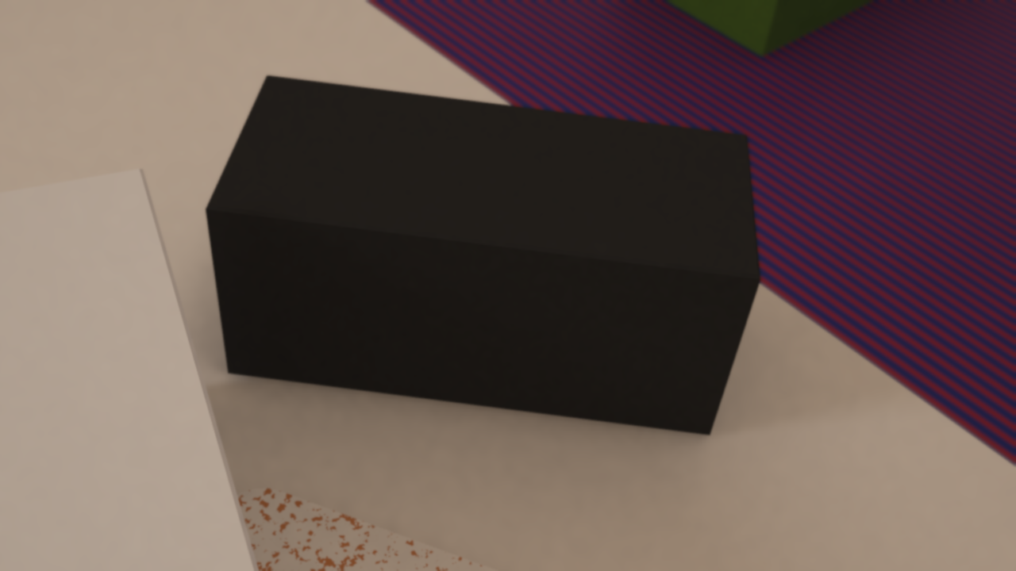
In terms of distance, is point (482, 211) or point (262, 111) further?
point (262, 111)

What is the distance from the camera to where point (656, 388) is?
301 millimetres

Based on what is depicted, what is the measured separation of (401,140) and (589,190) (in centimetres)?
5.1

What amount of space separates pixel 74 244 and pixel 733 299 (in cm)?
15.1

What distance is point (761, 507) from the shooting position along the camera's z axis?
0.297 metres

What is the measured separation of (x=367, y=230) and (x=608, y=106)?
1322 mm

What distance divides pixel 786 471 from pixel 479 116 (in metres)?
0.127

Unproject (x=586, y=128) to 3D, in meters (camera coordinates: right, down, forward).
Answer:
(0.021, -0.043, 0.307)

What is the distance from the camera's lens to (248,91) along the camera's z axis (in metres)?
0.412

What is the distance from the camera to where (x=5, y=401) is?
0.205 meters

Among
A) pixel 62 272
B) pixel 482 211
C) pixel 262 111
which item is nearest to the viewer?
pixel 62 272

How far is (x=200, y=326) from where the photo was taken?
12.87 inches

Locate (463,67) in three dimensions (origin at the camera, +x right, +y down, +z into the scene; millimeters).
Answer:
(-62, -308, 1602)

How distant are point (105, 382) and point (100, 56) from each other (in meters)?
0.246

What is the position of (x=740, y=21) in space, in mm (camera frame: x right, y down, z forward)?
(346, -393, 1681)

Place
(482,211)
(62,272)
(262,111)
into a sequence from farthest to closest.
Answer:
(262,111) > (482,211) > (62,272)

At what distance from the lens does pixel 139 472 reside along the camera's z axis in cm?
19.7

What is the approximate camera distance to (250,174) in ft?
0.926

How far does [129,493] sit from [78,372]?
31mm

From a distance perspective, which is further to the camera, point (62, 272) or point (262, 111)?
point (262, 111)

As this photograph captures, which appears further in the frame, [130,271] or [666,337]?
[666,337]

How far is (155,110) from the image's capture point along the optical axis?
1.309ft

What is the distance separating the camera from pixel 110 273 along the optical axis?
9.09 inches
